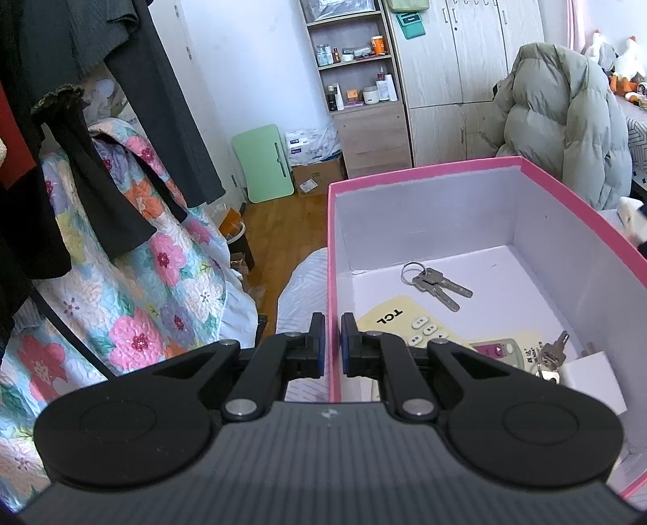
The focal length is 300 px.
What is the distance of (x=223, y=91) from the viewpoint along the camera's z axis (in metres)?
1.91

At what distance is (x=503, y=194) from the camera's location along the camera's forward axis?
0.897 ft

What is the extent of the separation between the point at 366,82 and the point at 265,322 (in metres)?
1.59

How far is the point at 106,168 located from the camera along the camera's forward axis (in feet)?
2.08

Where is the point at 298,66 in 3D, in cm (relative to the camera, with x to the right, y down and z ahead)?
(-19.8, -124.7, 179.3)

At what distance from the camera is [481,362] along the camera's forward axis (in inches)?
2.85

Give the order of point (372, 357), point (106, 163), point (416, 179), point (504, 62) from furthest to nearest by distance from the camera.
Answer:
1. point (504, 62)
2. point (106, 163)
3. point (416, 179)
4. point (372, 357)

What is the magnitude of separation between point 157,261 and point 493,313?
878 mm

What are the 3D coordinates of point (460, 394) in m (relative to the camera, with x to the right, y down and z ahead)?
(0.032, 0.035, 0.061)

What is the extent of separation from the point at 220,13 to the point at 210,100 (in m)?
0.68

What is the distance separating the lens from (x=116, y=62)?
21.02 inches

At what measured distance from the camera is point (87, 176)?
1.846 ft

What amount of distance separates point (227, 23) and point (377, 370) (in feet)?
7.58

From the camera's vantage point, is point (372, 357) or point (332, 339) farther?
point (332, 339)

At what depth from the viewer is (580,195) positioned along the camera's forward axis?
0.60m

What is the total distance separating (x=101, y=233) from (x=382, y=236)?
0.68m

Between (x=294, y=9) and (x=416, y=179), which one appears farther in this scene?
(x=294, y=9)

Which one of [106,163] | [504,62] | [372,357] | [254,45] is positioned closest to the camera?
[372,357]

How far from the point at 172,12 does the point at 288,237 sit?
181.5cm

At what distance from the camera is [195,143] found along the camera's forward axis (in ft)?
2.36

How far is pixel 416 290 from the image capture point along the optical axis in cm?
29.2

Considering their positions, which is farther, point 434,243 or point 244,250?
point 244,250

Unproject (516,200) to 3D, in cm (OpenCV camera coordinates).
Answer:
(20.3, -5.2, 27.6)
